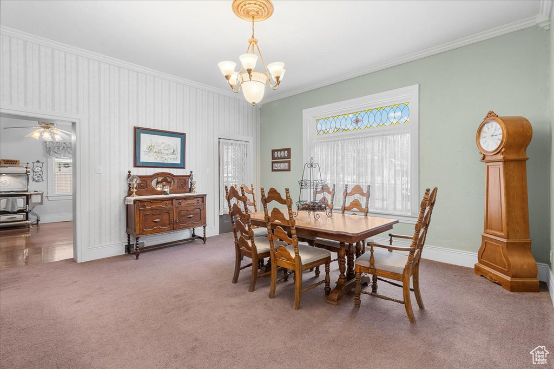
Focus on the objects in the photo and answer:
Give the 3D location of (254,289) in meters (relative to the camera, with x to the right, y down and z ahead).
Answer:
(-0.24, 1.10, 2.88)

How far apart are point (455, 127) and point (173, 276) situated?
4.21 meters

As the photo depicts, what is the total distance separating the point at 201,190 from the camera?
542cm

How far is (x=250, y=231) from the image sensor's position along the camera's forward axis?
8.93ft

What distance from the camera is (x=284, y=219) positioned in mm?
2420

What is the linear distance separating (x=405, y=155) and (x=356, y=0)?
7.74 ft

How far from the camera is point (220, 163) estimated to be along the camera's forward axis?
575 centimetres

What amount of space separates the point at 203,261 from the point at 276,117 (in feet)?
11.8

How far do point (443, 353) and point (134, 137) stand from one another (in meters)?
4.80

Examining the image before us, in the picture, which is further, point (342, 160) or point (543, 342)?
point (342, 160)

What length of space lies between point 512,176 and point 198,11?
3.83 meters

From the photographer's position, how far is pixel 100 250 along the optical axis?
13.6ft

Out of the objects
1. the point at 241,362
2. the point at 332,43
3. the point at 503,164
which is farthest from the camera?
the point at 332,43

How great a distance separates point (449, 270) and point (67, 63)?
5.88 m

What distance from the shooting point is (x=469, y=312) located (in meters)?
2.39

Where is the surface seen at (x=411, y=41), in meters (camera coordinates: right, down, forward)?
(1.82, -1.93, 3.68)

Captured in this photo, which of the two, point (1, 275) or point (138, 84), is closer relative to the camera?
point (1, 275)

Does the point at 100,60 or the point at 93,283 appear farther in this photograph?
the point at 100,60

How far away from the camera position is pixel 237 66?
442 cm

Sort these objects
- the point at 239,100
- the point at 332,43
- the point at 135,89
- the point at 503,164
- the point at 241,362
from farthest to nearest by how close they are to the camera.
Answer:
the point at 239,100 > the point at 135,89 > the point at 332,43 > the point at 503,164 > the point at 241,362

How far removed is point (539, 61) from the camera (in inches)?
124

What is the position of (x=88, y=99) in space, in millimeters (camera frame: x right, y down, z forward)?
(-2784, -1262, 4035)

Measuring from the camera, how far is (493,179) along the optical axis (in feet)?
10.1
